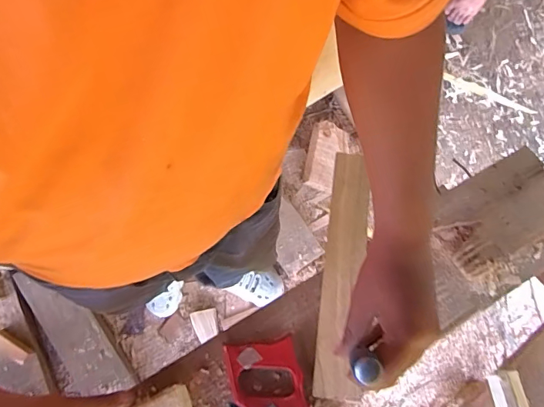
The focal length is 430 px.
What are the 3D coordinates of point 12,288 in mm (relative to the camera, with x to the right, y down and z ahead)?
(-703, 228, 1215)

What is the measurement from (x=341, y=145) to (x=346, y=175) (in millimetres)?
727

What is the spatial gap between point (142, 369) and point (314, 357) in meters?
0.82

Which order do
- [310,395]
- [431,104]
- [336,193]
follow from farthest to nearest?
[336,193]
[310,395]
[431,104]

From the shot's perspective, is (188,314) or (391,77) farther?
(188,314)

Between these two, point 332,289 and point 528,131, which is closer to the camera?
point 332,289

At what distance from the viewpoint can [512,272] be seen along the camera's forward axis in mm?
597

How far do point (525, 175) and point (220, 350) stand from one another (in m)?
0.49

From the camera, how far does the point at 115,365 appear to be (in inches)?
46.83

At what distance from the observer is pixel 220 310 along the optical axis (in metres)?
1.28

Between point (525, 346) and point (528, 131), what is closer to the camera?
point (525, 346)

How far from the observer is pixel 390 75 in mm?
350

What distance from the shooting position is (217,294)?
1.29 m

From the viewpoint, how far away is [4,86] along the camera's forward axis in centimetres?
16.9

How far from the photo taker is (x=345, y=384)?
56.1 cm

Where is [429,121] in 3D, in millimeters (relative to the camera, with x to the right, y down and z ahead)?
(132, -70, 354)

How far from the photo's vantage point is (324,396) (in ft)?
1.83

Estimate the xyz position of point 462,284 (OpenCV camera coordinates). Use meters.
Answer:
(0.260, 0.108, 0.593)

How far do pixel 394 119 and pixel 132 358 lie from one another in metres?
1.11

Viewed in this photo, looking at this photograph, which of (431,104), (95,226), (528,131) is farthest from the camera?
(528,131)

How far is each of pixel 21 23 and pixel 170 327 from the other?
4.009 ft

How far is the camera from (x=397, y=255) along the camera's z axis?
1.276 feet

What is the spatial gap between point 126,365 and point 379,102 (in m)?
1.10
